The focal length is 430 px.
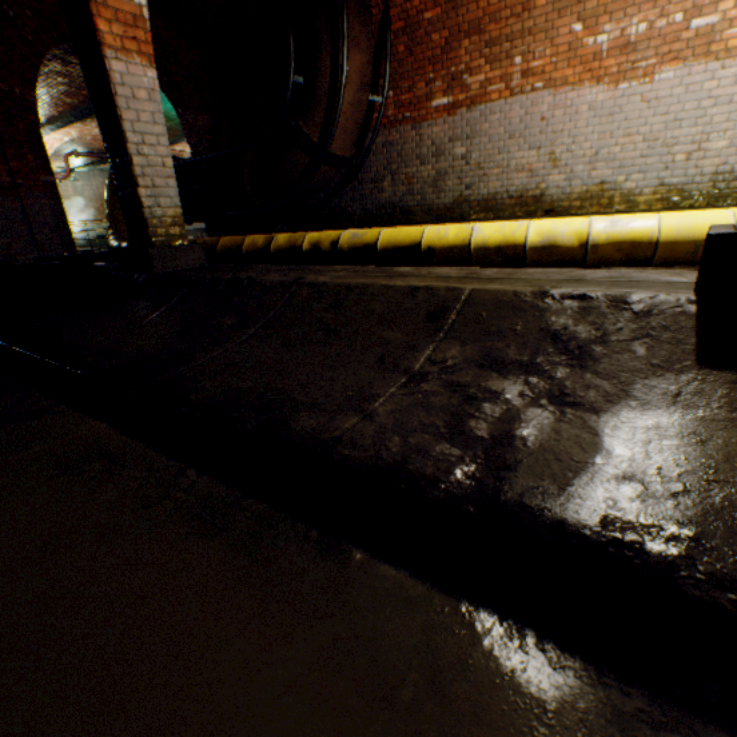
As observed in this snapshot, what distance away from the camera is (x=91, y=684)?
85cm

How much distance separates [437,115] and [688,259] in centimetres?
523

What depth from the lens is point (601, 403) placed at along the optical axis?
1.48m

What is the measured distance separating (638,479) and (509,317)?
1.02 m

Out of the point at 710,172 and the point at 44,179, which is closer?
the point at 710,172

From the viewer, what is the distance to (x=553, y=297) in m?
1.99

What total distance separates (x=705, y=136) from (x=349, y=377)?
242 inches

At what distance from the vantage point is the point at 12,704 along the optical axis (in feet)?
2.70

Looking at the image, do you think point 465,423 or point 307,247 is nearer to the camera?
point 465,423

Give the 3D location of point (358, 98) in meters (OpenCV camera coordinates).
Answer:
(-0.15, -4.22, 6.96)

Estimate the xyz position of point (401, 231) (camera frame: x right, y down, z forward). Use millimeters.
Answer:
(333, -1368, 4398)

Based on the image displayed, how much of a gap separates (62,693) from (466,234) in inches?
160

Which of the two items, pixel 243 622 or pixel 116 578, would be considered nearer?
pixel 243 622

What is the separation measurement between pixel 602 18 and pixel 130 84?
5.65m

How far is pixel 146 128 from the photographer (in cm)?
422

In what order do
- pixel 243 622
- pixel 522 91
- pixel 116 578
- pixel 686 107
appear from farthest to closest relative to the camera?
1. pixel 522 91
2. pixel 686 107
3. pixel 116 578
4. pixel 243 622

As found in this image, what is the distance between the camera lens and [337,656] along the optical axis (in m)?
0.87

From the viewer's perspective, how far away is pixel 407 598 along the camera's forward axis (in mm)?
998

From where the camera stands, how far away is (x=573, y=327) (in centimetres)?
182

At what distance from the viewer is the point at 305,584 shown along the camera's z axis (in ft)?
3.48

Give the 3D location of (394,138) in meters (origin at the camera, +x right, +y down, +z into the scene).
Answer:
(0.47, -4.07, 7.83)

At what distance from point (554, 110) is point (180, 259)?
5.51 metres

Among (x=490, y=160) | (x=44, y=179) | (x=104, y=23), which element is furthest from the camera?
(x=44, y=179)
